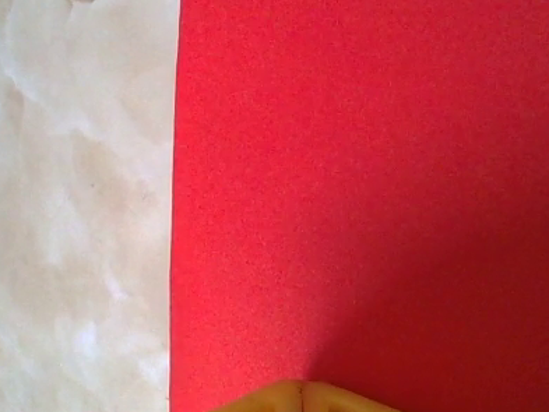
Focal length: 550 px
pixel (x=492, y=56)-pixel (x=132, y=395) closer to camera: pixel (x=492, y=56)
lens-to-pixel (x=444, y=354) distance: 75 mm
3D dist pixel (x=247, y=381) to pixel (x=444, y=354): 41 mm
distance camera to pixel (x=92, y=320): 139 mm
distance pixel (x=132, y=395) to pixel (x=92, y=320): 21 mm
pixel (x=247, y=381) depth estimate: 102 mm
pixel (x=46, y=141) camera distance: 140 mm
